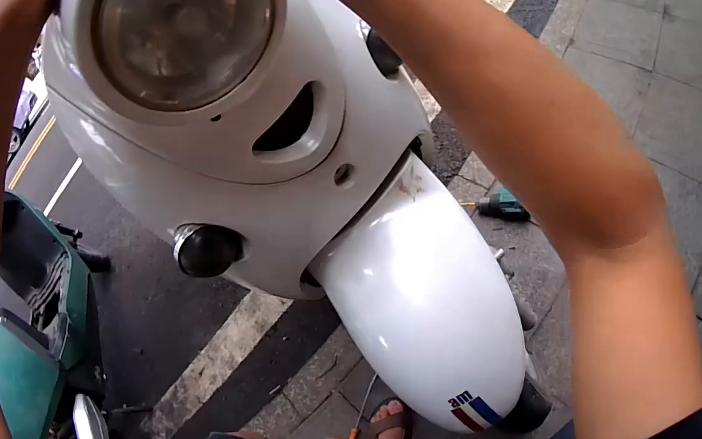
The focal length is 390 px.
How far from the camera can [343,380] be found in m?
0.907

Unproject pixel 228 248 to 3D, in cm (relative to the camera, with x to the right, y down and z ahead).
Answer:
(-12.2, 3.1, 38.2)

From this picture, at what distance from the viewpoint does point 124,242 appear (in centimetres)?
161.6

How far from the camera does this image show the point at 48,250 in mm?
1169

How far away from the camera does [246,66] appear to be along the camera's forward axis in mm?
270

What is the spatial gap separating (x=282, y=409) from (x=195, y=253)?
0.724m

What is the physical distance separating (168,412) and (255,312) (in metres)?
0.475

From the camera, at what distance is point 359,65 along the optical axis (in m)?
0.341

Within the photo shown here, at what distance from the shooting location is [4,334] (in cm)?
69.9

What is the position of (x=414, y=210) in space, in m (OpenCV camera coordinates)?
(0.069, -0.009, 0.425)

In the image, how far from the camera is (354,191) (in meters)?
0.386

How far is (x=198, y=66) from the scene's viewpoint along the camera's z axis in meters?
0.251

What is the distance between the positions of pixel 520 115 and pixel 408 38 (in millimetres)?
71

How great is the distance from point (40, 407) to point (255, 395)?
22.63 inches

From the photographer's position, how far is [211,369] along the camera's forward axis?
107.6 centimetres

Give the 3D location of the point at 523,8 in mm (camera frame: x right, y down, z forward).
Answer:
(620, -695, 1117)
